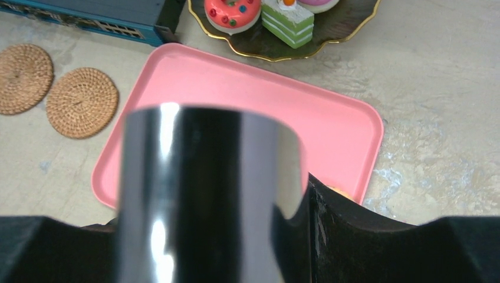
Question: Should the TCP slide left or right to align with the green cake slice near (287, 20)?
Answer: right

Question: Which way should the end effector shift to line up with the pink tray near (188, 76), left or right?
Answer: left

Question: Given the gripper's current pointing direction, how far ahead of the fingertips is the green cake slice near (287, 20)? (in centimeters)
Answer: 20.2

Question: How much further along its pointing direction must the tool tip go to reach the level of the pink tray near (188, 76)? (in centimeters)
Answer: 19.6

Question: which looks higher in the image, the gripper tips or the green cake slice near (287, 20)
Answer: the green cake slice near (287, 20)

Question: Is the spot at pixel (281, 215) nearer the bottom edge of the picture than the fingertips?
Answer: yes

